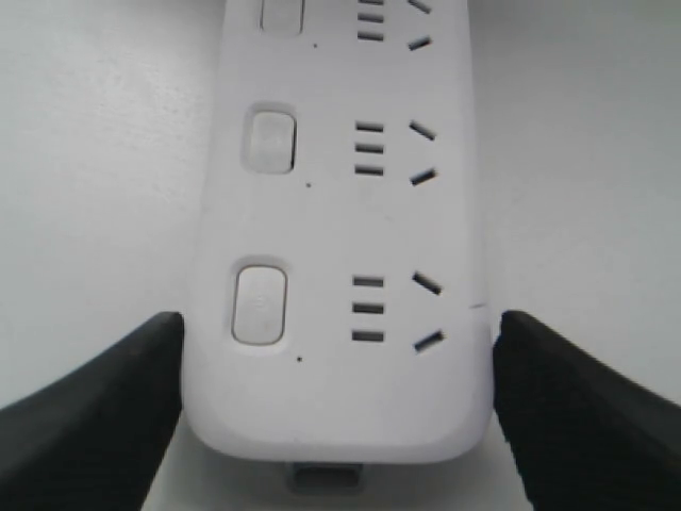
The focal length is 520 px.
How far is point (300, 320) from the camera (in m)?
0.114
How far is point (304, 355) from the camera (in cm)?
11.2
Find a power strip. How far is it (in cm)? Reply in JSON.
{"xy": [338, 346], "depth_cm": 11.3}
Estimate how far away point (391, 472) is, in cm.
13.8
